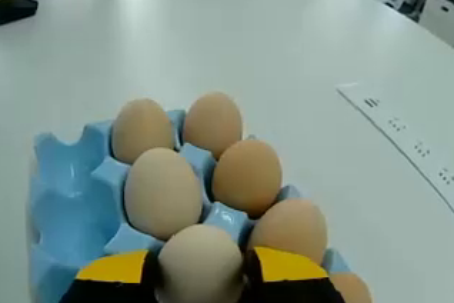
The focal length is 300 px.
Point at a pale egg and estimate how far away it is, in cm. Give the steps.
Position in the image: (163, 196)
Opposite edges: (126, 213), (195, 173)
Apparent size = sqrt((195 - 126)^2 + (213 - 173)^2) = 80 px
Physical size ≈ 4.0 cm
Depth = focal length * physical size / apparent size = 300 * 4.0 / 80 = 15.0 cm
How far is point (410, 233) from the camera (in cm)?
17.9
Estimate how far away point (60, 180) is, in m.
0.161
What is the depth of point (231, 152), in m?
0.162
